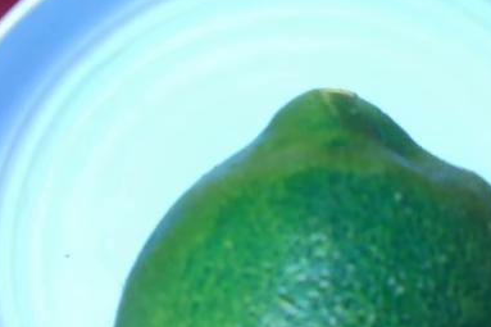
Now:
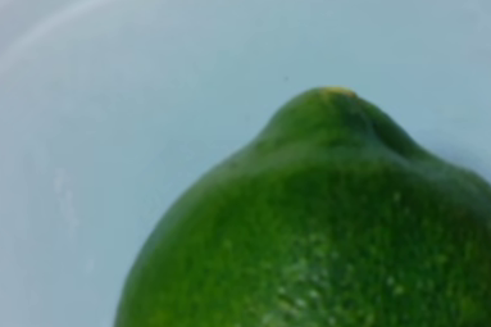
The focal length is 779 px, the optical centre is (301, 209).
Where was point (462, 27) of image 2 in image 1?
[481, 124]
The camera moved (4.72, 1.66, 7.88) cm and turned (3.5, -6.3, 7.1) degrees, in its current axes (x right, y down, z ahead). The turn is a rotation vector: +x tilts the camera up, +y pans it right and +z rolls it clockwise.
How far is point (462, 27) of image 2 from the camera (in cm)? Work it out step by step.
In image 1: (481, 124)
Lens distortion: small
Without the rotation = (481, 124) rotated by (-3.5, 6.3, -7.1) degrees = (563, 142)
Disparity in y = 142 - 27 = 115 px
Pixels from centre = 142 - 209 = -67 px
Depth = (focal length × move down - pixels from centre × move ahead) / disparity = (779 × 1.66 - (-67) × 7.88) / 115 = (1293.14 - (-527.96)) / 115 = 1821.1 / 115 = 15.8 cm
